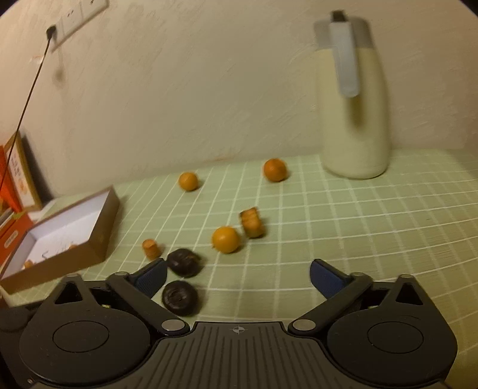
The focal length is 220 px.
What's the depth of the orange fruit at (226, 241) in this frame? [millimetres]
It's roughly 262mm from the lens.
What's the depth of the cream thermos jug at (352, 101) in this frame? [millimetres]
It's roughly 265mm from the lens.
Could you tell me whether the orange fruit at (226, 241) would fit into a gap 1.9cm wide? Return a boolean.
False
